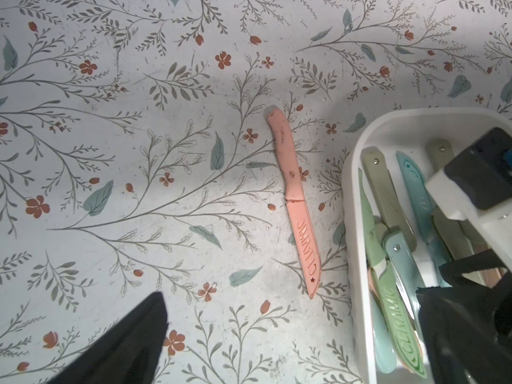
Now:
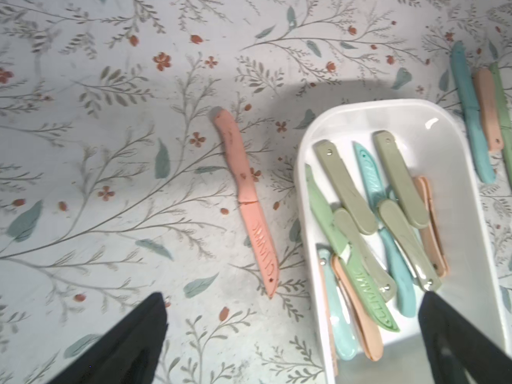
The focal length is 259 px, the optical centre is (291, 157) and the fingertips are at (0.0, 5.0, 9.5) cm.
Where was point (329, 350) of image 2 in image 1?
[372, 358]
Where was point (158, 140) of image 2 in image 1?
[215, 133]
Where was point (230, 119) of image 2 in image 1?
[283, 118]
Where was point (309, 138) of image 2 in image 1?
[363, 142]
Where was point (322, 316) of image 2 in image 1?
[366, 321]
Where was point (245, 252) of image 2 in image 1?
[289, 249]
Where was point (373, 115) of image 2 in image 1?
[430, 122]
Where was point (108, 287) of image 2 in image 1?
[163, 266]
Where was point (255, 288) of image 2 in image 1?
[296, 286]
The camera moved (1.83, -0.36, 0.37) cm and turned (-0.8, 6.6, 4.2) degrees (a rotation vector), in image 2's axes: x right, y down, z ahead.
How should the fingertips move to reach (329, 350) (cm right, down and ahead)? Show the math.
Same point in image 1: (372, 358)
Lens distortion: small
With the camera's turn undone = (372, 358) rotated by (0.8, -6.6, -4.2) degrees = (353, 341)
Parallax in x = 353 - 329 = 24 px
Pixels from centre = 353 - 291 = 62 px
Depth = (focal length * move right - pixels from centre * move ahead) / parallax = (259 * 1.83 - 62 * 0.37) / 24 = (473.97 - 22.94) / 24 = 451.03 / 24 = 18.8 cm
Right of the camera ~ 2.8 cm
Down from the camera ~ 13.2 cm
Offset = (right, down, depth) - fingertips = (2.8, 13.2, 18.8) - (0.0, 5.0, 9.5) = (2.8, 8.2, 9.3) cm
Would the fingertips close on that exact spot? no
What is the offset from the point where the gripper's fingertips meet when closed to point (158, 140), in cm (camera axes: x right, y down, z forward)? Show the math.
Same point in image 1: (215, 133)
Lens distortion: small
With the camera's turn undone = (215, 133) rotated by (0.8, -6.6, -4.2) degrees = (179, 135)
Parallax in x = 179 - 158 = 21 px
Pixels from centre = 179 - 291 = -112 px
Depth = (focal length * move right - pixels from centre * move ahead) / parallax = (259 * 1.83 - (-112) * 0.37) / 21 = (473.97 - (-41.44)) / 21 = 515.41 / 21 = 24.5 cm
Right of the camera = (x - centre x) * depth / focal length = (158 - 291) * 24.5 / 259 = -12.6 cm
Down from the camera = (y - centre y) * depth / focal length = (140 - 157) * 24.5 / 259 = -1.6 cm
Offset = (right, down, depth) - fingertips = (-12.6, -1.6, 24.5) - (0.0, 5.0, 9.5) = (-12.6, -6.6, 15.0) cm
Would the fingertips close on that exact spot? no
